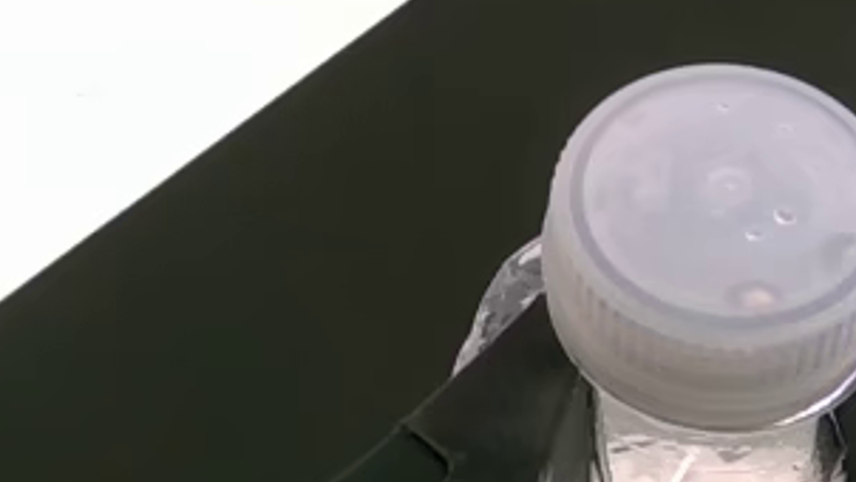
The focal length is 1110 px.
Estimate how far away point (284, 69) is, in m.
0.436
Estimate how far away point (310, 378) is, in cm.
36.4
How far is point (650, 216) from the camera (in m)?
0.085
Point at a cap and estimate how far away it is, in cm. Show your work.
Position in the image: (727, 205)
Endpoints: (689, 429), (755, 69)
Span in the image = sqrt((755 - 689)**2 + (429 - 69)**2) = 366 px
Physical span ~ 3.0 cm
Distance = focal length * physical span / span in the image = 1110 * 3.0 / 366 = 9.1 cm
